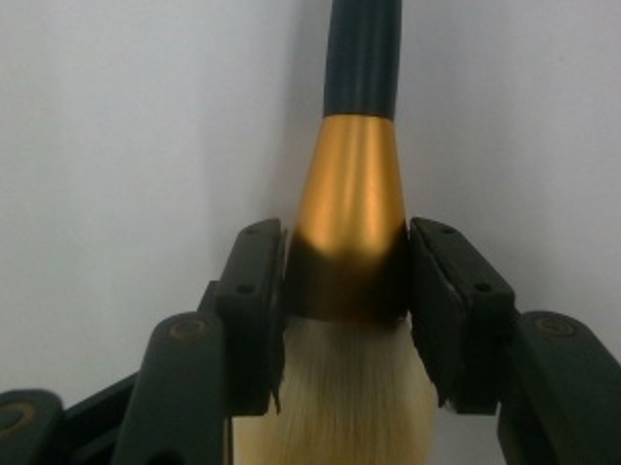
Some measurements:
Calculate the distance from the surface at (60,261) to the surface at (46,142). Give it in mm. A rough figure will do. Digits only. 30
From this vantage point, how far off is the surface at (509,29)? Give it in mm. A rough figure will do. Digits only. 119
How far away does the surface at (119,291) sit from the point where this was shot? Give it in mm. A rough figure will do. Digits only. 116
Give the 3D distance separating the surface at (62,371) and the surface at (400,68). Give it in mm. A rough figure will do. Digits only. 120
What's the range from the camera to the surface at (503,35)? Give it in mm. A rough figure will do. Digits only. 119
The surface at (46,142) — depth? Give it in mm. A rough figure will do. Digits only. 109
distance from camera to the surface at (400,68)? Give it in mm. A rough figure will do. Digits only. 117
